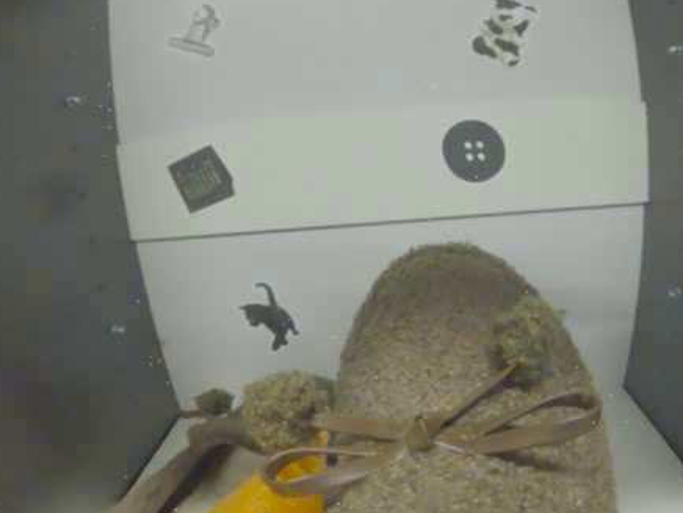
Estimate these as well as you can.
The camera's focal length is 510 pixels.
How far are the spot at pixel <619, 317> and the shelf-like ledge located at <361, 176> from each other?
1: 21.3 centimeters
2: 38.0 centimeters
1
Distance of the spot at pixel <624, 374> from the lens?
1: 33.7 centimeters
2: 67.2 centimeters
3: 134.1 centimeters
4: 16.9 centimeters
1
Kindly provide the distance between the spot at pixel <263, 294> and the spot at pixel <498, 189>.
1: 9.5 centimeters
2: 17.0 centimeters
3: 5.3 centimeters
2
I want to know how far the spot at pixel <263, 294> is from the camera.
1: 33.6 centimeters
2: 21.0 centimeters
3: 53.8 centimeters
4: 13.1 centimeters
1
